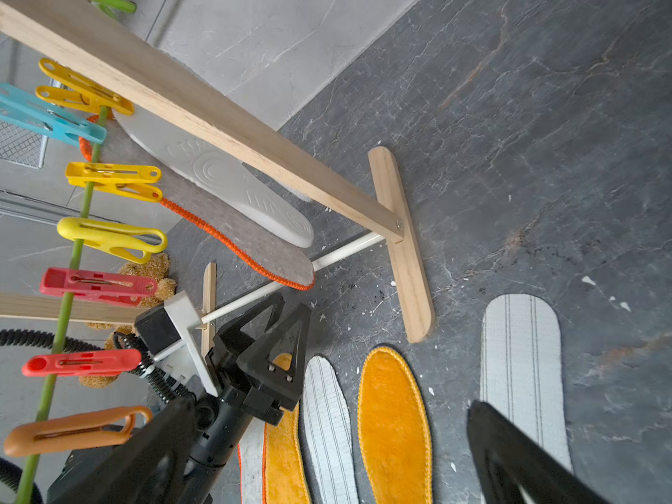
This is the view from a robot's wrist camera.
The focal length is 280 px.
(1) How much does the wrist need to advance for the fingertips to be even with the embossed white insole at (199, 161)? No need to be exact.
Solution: 21 centimetres
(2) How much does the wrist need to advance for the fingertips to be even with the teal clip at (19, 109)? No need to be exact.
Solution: 14 centimetres
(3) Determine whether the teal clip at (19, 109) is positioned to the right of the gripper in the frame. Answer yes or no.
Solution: no
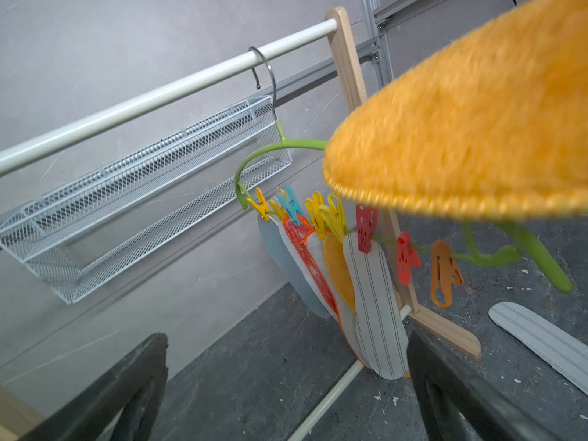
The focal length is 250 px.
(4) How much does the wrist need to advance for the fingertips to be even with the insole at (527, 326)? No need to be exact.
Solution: 19 centimetres
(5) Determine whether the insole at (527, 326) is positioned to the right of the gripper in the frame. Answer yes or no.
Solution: yes
